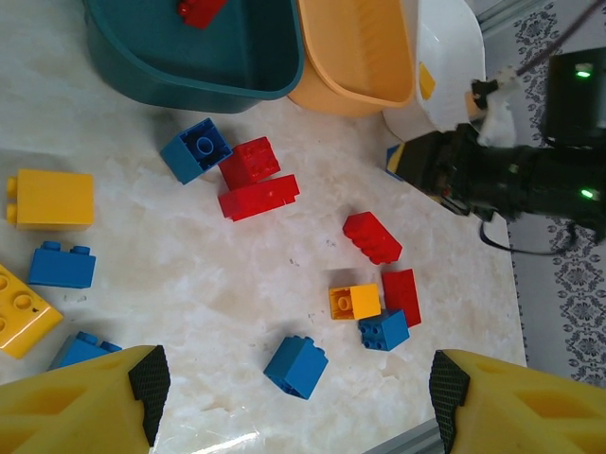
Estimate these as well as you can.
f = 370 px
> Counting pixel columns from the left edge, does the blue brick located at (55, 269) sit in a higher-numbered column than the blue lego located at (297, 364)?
no
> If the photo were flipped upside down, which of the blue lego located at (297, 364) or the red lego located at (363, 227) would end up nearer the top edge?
the blue lego
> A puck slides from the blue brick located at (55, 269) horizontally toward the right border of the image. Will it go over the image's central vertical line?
yes
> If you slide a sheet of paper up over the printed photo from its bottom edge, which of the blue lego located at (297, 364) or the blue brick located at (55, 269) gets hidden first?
the blue lego
